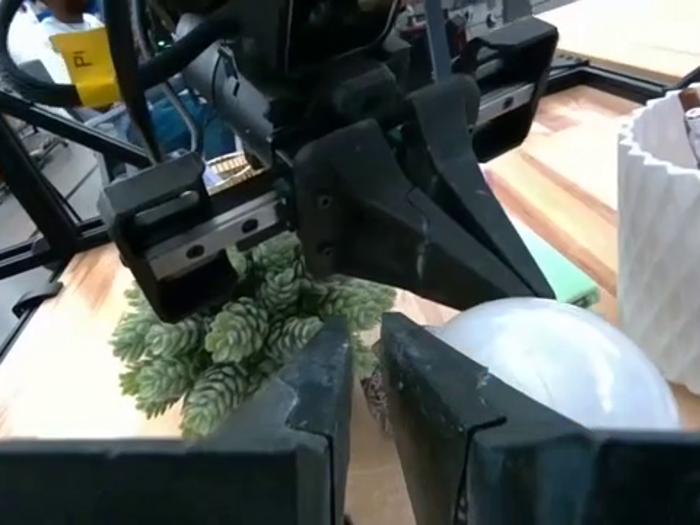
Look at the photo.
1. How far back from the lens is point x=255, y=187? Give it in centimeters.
15.9 cm
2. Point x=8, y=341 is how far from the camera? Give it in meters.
0.470 m
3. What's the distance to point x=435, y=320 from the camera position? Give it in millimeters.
326 mm
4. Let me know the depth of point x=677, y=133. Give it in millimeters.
239 mm
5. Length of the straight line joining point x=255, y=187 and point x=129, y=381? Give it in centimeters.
11.6 cm
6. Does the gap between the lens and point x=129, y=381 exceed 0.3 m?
No
